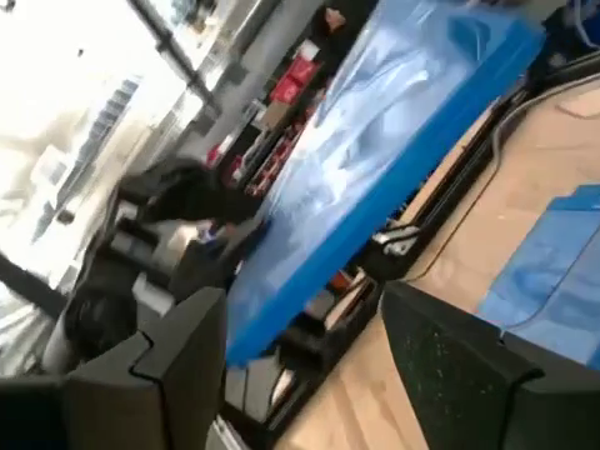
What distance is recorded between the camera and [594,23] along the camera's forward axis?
1937 millimetres

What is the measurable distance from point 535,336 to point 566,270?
0.199ft

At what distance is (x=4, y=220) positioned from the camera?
10.803 ft

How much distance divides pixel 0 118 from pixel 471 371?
3564mm

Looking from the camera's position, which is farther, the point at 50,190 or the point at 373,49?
the point at 50,190

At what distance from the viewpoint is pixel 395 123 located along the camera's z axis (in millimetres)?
158

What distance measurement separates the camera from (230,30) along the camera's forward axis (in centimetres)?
381.2

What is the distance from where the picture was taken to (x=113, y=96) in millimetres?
3307

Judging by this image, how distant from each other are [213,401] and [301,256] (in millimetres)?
93

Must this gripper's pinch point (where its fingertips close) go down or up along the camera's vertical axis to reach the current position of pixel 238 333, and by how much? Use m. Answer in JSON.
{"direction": "down", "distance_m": 0.032}

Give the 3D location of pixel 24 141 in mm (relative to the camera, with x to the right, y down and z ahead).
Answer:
(-2181, -658, 3015)

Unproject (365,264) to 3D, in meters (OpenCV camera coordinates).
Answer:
(0.102, 0.063, 0.655)

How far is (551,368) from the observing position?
2.55 inches

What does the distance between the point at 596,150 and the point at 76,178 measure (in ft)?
12.492

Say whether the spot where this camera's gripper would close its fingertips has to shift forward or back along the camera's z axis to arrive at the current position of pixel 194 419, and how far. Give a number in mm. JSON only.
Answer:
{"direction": "back", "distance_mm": 37}

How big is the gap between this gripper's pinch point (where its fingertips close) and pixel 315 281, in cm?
6.2

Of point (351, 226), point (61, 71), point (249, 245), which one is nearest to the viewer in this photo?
point (351, 226)

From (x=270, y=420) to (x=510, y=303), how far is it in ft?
1.583

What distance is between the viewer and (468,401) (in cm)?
7.2

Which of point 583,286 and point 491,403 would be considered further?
point 583,286

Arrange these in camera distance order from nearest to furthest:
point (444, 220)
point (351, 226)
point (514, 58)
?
point (514, 58) → point (351, 226) → point (444, 220)

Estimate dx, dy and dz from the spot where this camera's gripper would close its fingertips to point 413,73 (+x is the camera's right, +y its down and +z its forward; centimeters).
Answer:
(4.2, -7.8, 5.1)

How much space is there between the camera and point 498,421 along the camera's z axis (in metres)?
0.065

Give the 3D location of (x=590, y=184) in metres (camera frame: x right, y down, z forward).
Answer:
(0.287, -0.040, 0.423)

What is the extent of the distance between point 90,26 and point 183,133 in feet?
4.271

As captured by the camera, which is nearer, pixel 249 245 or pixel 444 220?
pixel 249 245

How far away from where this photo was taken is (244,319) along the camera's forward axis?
0.193 m
